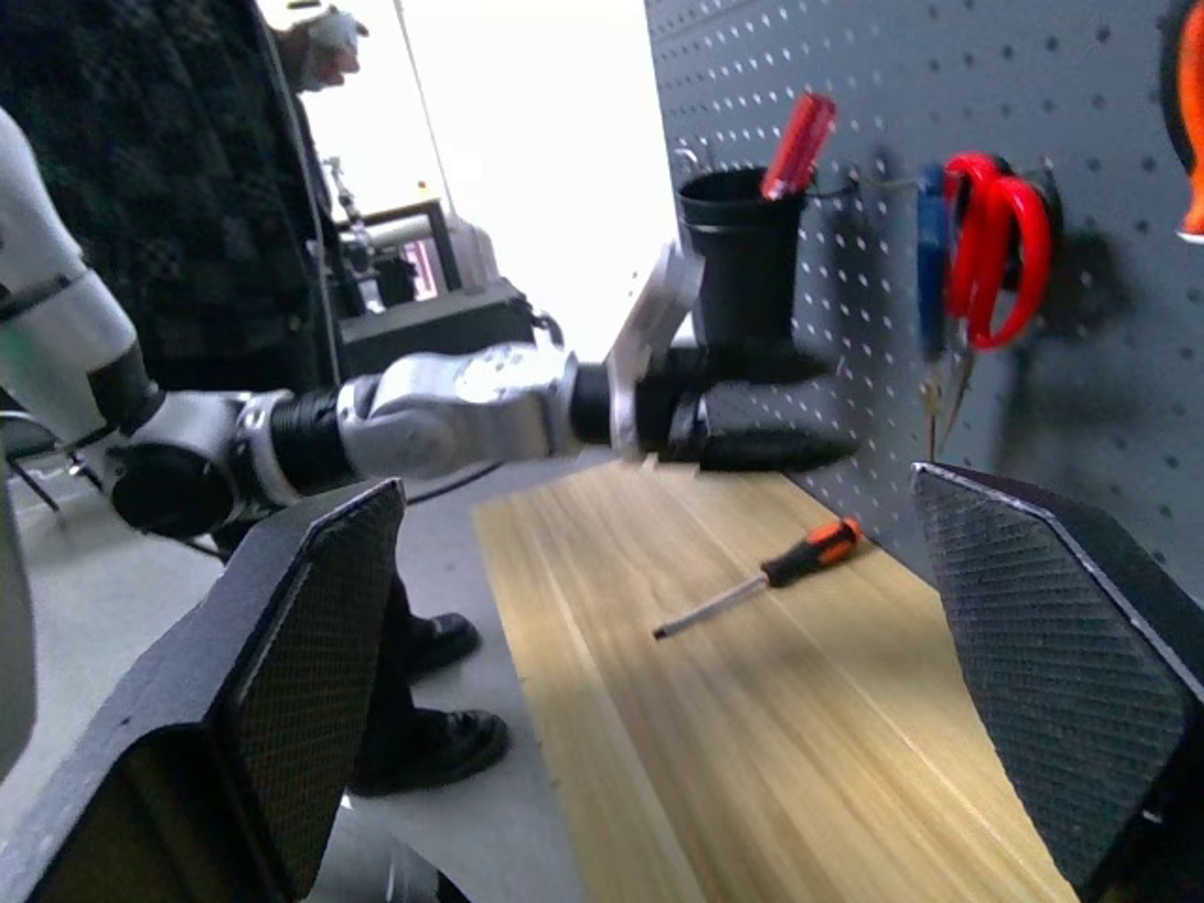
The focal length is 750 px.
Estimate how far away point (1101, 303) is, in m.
0.329
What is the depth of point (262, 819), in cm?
6.3
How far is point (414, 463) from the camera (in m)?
0.411
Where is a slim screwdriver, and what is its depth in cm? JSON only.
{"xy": [834, 540], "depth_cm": 56.7}
